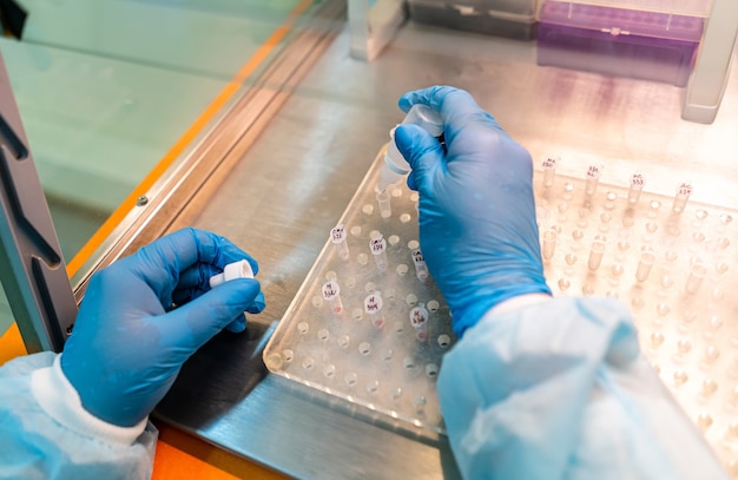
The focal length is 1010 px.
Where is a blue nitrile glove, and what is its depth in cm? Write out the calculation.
Pixel: (473, 206)
Opposite edges: (442, 86), (496, 303)
Span in the image = sqrt((496 - 442)^2 + (303 - 86)^2) = 224 px
Physical span ≈ 15.3 cm
Distance from the camera = focal length * physical span / span in the image = 1010 * 15.3 / 224 = 69.0 cm
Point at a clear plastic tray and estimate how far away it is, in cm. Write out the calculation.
Pixel: (354, 331)
Opposite edges: (375, 416), (380, 152)
Span in the image = sqrt((380 - 375)^2 + (416 - 152)^2) = 264 px
Physical span ≈ 19.4 cm
Distance from the camera = focal length * physical span / span in the image = 1010 * 19.4 / 264 = 74.2 cm
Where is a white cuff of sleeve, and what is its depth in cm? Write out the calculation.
Pixel: (73, 408)
Opposite edges: (31, 376), (132, 444)
Span in the image = sqrt((132 - 31)^2 + (444 - 376)^2) = 122 px
Physical span ≈ 8.0 cm
Distance from the camera = focal length * physical span / span in the image = 1010 * 8.0 / 122 = 66.2 cm
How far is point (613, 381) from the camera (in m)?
0.60
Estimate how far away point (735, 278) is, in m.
0.74
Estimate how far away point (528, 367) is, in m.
0.60
